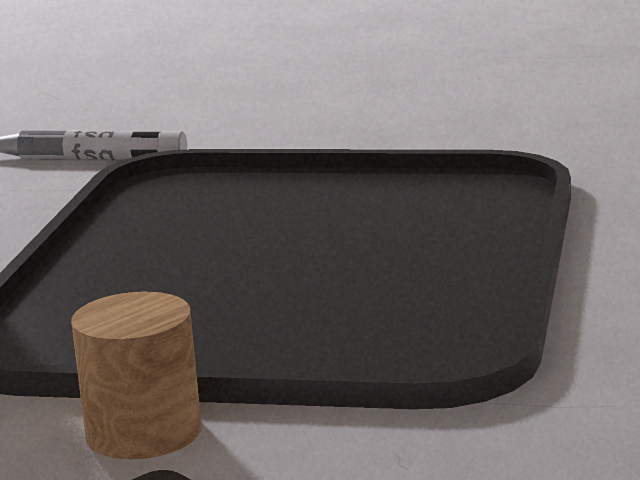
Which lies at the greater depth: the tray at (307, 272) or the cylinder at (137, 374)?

Farther: the tray

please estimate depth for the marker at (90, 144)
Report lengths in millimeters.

The marker at (90, 144) sits about 1065 millimeters away.

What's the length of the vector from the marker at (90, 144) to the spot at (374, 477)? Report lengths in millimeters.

I get 453 millimeters.

